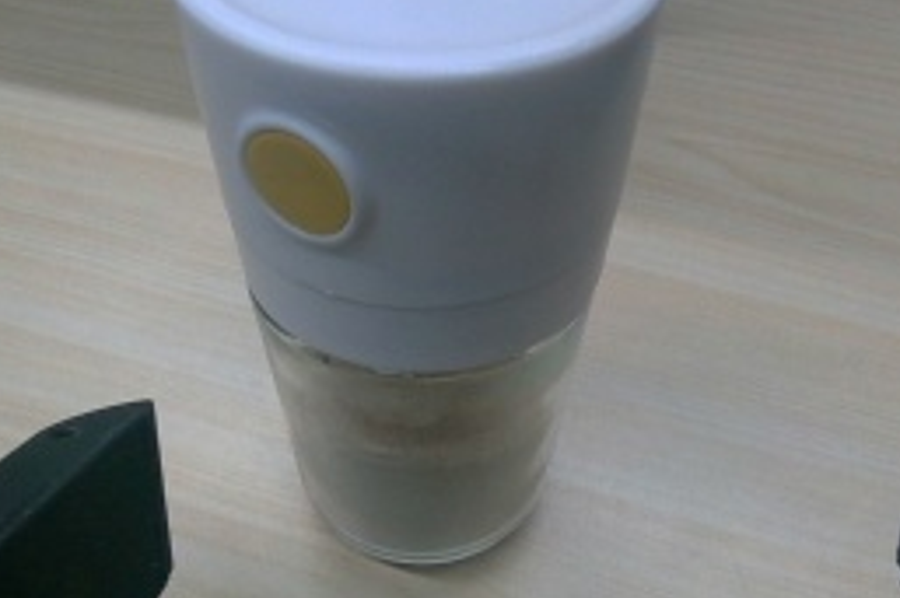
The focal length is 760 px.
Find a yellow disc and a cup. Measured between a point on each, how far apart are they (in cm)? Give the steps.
Yellow disc: at (295, 173), depth ≈ 10.3 cm
Cup: at (418, 82), depth ≈ 9.1 cm
Offset across the image ≈ 1.9 cm
Depth offset = 10.3 - 9.1 = 1.2 cm
Straight-line distance = sqrt(offset across the image^2 + depth offset^2) = sqrt(1.9^2 + 1.2^2) = 2.2 cm
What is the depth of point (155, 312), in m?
0.267
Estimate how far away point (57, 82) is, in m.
0.345
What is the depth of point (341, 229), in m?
0.108
